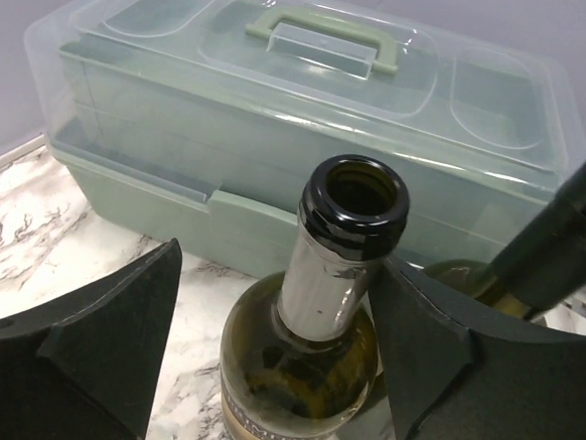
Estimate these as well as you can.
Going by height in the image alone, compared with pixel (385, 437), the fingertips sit higher.
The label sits 18.5 cm from the camera.
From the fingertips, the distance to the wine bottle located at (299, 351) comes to 3.9 cm.
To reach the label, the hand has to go left.
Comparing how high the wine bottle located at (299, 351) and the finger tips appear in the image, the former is lower.
